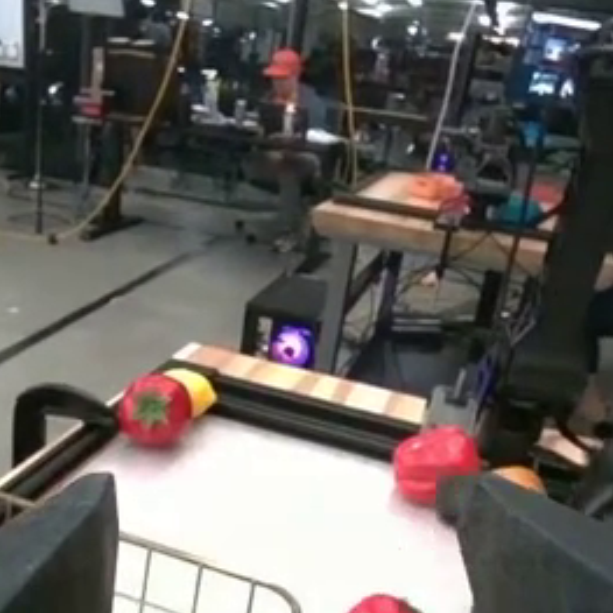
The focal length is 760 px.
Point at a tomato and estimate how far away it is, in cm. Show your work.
Pixel: (437, 455)
Endpoints: (397, 488), (468, 436)
Apparent size = sqrt((468 - 397)**2 + (488 - 436)**2) = 88 px
Real size ~ 8.0 cm
Depth = focal length * real size / apparent size = 760 * 8.0 / 88 = 69.1 cm
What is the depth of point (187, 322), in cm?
365.0
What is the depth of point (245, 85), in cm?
442.4
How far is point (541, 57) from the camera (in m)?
3.031
